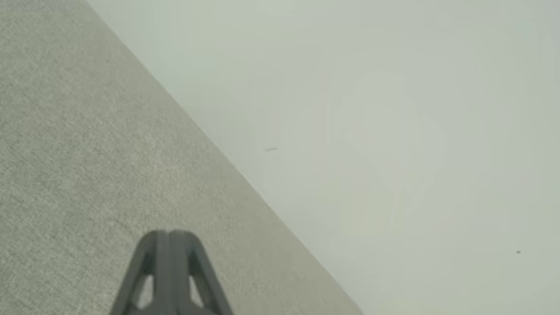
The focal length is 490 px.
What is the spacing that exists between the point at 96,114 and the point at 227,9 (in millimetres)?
374

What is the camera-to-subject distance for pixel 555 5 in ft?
2.24

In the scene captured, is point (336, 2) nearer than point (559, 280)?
Yes

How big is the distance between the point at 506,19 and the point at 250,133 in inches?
13.15

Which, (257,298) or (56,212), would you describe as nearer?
(56,212)

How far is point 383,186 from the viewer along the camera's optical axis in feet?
2.54

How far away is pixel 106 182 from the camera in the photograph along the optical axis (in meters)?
0.26

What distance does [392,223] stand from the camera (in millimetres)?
808

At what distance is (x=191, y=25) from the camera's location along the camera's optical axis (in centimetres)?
63.5

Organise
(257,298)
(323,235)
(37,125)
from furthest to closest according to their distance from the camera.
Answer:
(323,235)
(257,298)
(37,125)

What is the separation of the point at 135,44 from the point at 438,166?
0.46 m

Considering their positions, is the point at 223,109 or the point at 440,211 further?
the point at 440,211

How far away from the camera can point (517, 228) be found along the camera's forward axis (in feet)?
2.75

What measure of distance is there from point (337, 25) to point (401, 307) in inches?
20.07

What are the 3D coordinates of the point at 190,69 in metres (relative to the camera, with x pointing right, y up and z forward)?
(-0.118, 0.119, 0.659)

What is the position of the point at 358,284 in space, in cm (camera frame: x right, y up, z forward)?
(13.6, -22.0, 86.3)

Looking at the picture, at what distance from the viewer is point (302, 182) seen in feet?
2.48

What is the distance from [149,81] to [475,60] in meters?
0.46

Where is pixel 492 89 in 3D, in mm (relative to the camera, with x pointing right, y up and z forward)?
(270, 83, 726)

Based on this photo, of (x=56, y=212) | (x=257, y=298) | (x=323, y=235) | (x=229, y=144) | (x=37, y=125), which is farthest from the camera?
(x=323, y=235)

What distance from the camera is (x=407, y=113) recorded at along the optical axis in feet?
2.38

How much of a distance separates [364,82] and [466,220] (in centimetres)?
28.8

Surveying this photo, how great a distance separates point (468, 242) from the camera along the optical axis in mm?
841
